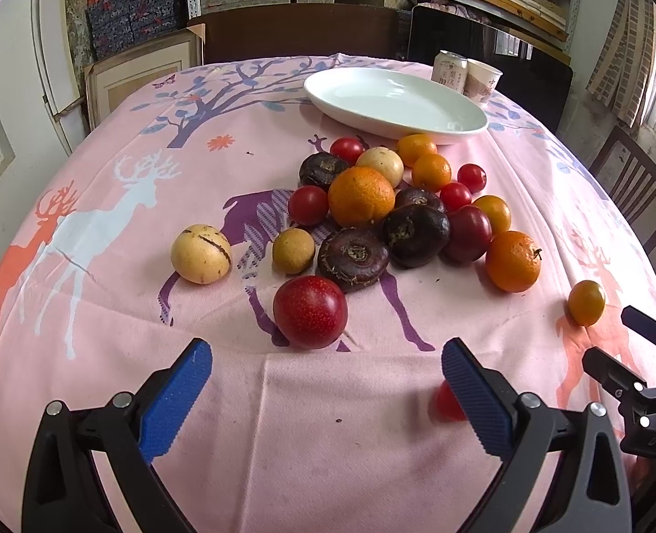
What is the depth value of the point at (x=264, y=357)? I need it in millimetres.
143 millimetres or so.

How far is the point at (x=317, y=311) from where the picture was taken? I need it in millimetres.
I'd say 131 millimetres.

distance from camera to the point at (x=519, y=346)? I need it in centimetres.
The depth is 15.0 centimetres.

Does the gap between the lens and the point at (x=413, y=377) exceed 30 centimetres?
No

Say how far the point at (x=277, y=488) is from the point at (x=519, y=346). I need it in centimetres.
They're about 16.8 centimetres apart.

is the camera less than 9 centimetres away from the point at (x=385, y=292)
No

